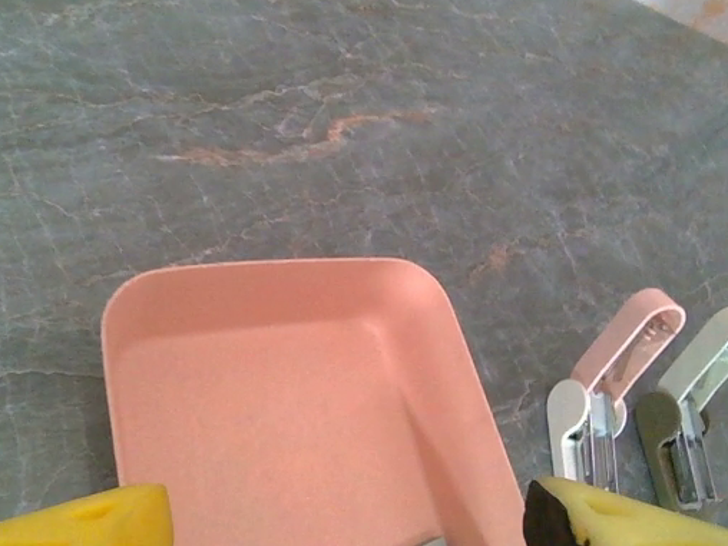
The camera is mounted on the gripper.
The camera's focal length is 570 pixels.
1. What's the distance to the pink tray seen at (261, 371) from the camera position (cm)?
22.2 cm.
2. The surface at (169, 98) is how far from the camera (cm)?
26.6 cm.
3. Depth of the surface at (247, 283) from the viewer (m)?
0.200 m.
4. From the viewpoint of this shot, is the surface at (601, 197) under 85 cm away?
Yes.
